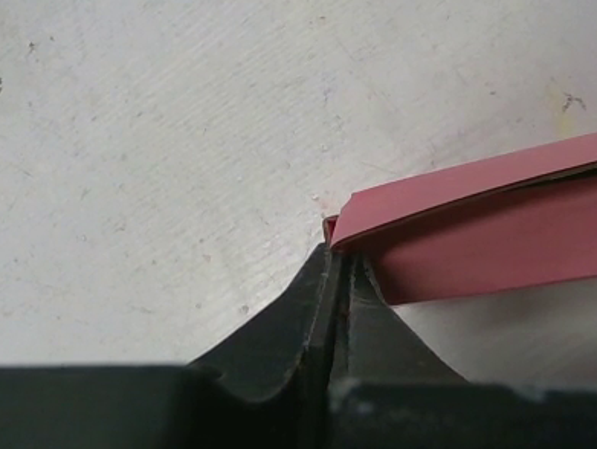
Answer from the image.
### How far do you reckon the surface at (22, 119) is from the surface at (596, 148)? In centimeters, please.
About 25.5 centimeters.

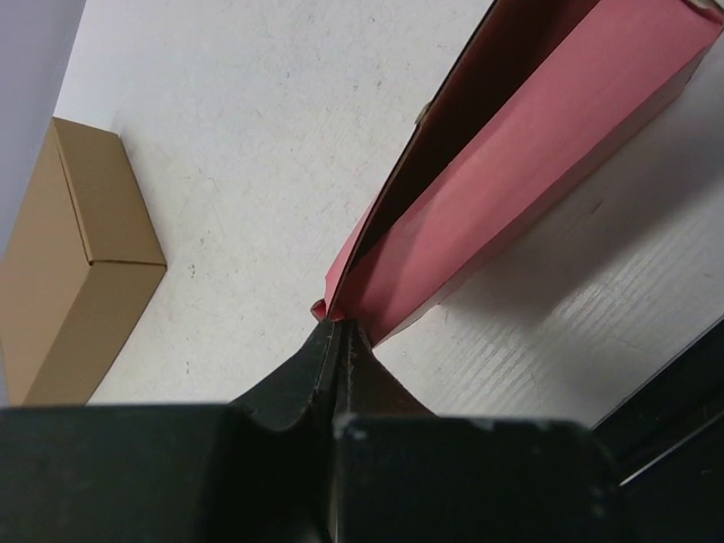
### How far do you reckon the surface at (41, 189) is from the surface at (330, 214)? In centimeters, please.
About 33.1 centimeters.

